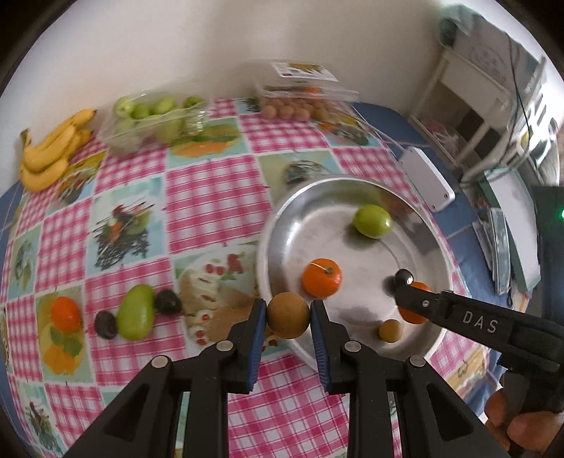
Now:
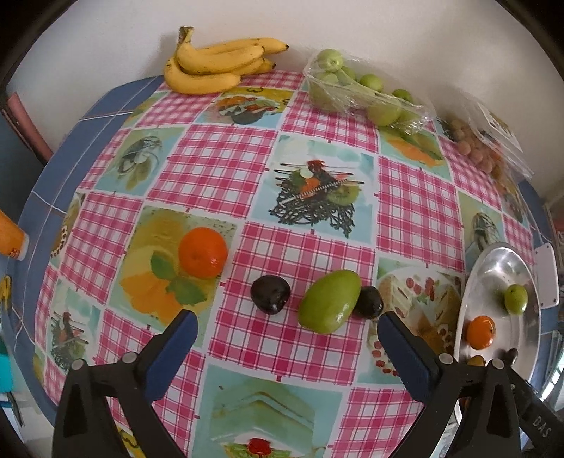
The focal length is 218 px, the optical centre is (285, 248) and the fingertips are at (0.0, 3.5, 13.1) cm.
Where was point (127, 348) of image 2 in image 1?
[64, 406]
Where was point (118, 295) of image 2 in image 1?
[45, 369]
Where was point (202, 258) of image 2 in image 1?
[62, 318]
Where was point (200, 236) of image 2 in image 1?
[58, 304]
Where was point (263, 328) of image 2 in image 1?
[116, 352]
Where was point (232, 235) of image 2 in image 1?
[80, 294]
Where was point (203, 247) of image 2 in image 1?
[62, 311]
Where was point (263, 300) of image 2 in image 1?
[101, 331]
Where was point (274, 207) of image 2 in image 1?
[97, 260]
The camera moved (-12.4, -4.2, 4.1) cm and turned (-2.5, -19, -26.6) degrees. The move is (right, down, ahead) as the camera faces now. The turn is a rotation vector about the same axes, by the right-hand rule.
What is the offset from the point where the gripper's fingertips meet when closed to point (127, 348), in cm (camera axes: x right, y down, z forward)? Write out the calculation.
Same point in image 1: (64, 406)
Lens distortion: too large to triangulate
Estimated depth ≈ 15.0 cm
Right of the camera ≈ -15.2 cm
Down from the camera ≈ 9.6 cm
Offset = (right, down, depth) − fingertips = (-15.2, 9.6, 15.0) − (0.0, 3.5, 13.1) = (-15.2, 6.1, 1.9) cm
Between the fingers? no
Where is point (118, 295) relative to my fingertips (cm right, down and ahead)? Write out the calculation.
Same point in image 1: (45, 369)
Lens distortion: too large to triangulate
Estimated depth ≈ 16.7 cm
Right of the camera ≈ -16.9 cm
Down from the camera ≈ 4.7 cm
Offset = (right, down, depth) − fingertips = (-16.9, 4.7, 16.7) − (0.0, 3.5, 13.1) = (-16.9, 1.2, 3.6) cm
Between the fingers? no
